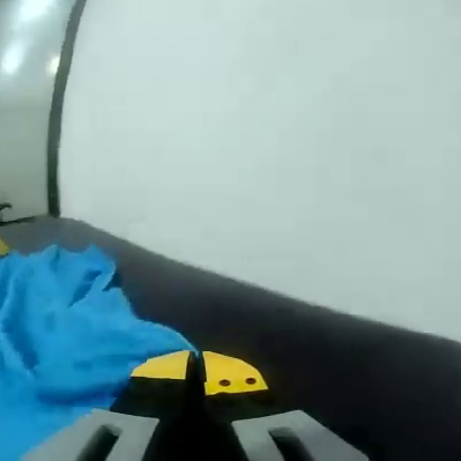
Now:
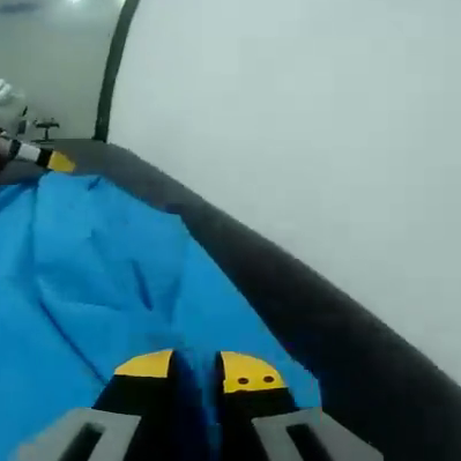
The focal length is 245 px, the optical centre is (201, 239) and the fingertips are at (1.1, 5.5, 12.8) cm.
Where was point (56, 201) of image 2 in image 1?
[23, 272]
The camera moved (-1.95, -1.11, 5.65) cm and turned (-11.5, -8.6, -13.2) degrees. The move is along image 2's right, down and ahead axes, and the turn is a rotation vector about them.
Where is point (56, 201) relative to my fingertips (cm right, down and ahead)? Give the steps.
Match in image 1: (23, 272)
Lens distortion: too large to triangulate
Depth ≈ 26.1 cm
Right of the camera ≈ -17.8 cm
Down from the camera ≈ -4.6 cm
From the fingertips = (right, down, depth) − fingertips = (-17.8, -4.6, 26.1) − (1.1, 5.5, 12.8) = (-18.9, -10.1, 13.3) cm
Is that point where the fingertips would close? no
